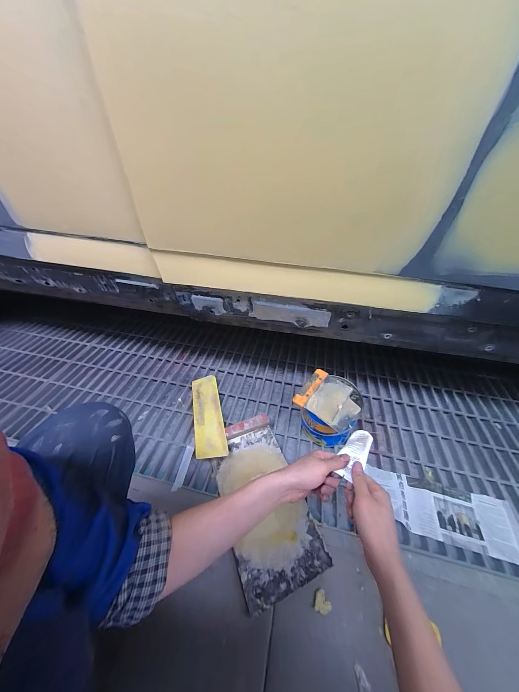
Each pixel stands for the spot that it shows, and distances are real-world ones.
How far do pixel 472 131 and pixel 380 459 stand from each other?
2.436ft

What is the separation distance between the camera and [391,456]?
2.331 feet

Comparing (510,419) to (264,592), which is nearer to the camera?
(264,592)

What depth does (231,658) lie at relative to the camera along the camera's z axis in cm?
42.7

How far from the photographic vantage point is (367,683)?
0.41m

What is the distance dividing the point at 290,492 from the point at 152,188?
2.000 feet

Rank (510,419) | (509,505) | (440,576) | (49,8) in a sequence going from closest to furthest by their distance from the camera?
(49,8), (440,576), (509,505), (510,419)

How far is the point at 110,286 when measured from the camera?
638 millimetres

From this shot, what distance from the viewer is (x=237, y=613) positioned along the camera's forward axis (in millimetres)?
460

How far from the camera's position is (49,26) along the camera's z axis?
0.32 meters

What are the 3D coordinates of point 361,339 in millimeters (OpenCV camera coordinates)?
(282, -17, 637)

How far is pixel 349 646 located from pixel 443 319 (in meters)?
0.67

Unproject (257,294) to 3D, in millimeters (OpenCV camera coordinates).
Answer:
(-5, -120, 530)

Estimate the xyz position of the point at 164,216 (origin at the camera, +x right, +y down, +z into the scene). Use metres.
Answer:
(-0.195, -0.266, 0.473)

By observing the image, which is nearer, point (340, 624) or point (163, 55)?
point (163, 55)

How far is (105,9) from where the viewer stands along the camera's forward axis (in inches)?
11.50

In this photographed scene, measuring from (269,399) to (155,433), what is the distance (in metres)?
0.41

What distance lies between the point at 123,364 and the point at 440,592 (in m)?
1.19

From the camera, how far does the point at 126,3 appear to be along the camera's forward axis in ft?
0.95

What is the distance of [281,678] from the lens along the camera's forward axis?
43.2 cm

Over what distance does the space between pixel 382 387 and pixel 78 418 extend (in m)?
0.95

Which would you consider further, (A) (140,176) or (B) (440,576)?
(B) (440,576)

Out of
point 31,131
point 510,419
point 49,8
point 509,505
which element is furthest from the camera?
point 510,419
